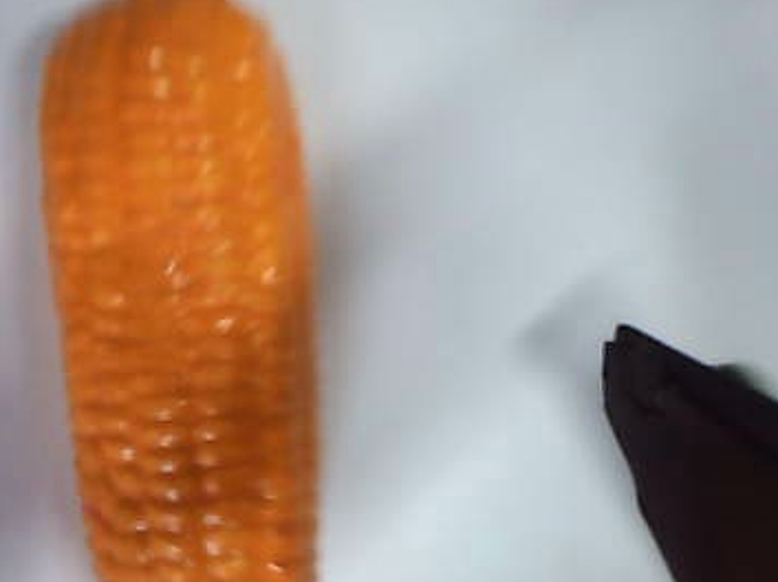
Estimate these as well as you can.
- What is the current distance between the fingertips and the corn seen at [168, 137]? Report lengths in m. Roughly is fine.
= 0.06
